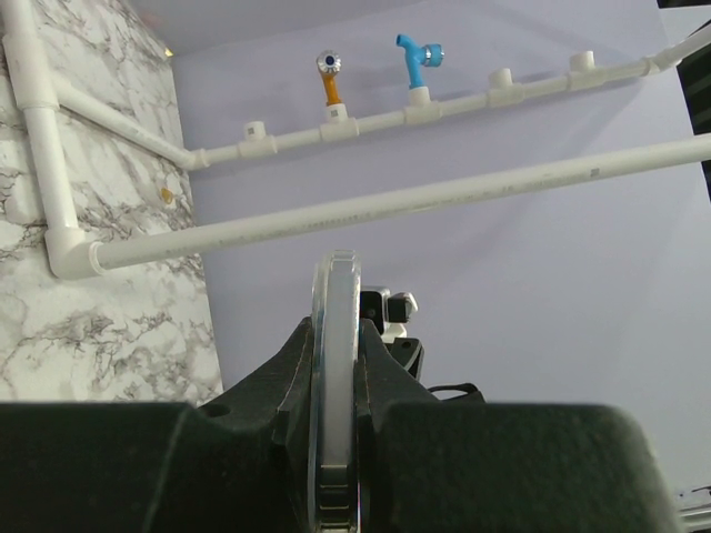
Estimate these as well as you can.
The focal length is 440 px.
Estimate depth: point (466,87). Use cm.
81.2 cm
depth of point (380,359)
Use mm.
103 mm
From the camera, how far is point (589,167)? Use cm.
40.1 cm
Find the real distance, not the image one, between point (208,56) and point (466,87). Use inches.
20.1 in
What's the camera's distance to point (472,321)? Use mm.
802 mm
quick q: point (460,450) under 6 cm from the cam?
yep
